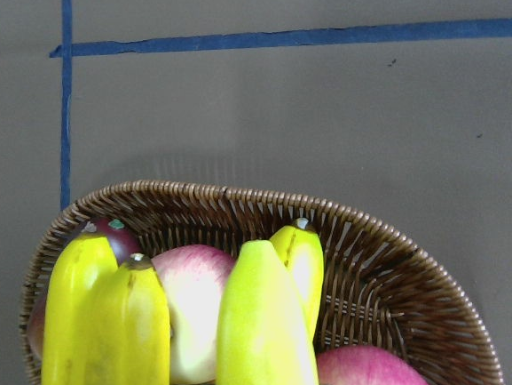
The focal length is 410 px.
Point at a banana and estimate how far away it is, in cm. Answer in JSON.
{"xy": [264, 346], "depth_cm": 13.7}
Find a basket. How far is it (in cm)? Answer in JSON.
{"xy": [390, 299], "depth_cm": 24.5}
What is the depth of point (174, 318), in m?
0.221
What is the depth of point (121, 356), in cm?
19.2
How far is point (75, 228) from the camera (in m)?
0.286
